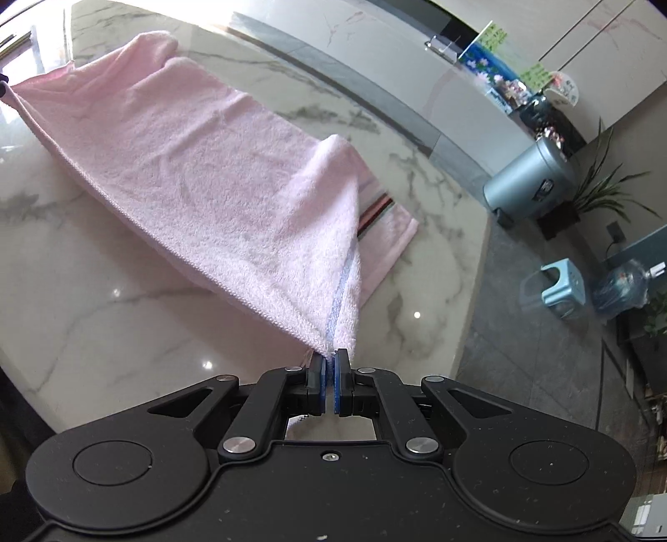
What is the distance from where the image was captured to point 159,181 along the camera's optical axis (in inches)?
9.42

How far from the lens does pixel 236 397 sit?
8.2 cm

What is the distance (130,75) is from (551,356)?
1.557m

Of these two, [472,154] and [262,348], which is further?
[472,154]

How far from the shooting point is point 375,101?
118.6 centimetres

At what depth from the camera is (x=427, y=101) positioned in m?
1.200

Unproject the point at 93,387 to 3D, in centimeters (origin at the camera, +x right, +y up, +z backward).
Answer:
(-20.3, -9.0, -19.6)

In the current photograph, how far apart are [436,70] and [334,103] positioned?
39.21 inches

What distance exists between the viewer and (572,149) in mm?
1143

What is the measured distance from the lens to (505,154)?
119.3 centimetres

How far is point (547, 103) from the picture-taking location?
1.016 m

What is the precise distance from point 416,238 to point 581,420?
1.506 meters

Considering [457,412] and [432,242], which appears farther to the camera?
[432,242]

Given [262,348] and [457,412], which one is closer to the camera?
[457,412]

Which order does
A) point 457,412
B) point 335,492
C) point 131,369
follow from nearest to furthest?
point 335,492 → point 457,412 → point 131,369

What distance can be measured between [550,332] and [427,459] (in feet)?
4.749

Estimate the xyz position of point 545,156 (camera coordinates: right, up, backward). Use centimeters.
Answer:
(82.8, 48.1, -92.6)

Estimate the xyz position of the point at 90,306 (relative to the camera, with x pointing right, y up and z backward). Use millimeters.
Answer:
(-216, -23, -217)

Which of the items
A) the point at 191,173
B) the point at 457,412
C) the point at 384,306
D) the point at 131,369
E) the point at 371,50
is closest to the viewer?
the point at 457,412

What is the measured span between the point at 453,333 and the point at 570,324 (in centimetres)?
138.2

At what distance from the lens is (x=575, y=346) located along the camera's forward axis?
3.923 feet

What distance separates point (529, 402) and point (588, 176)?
112.3 centimetres

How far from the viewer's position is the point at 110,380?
0.674ft
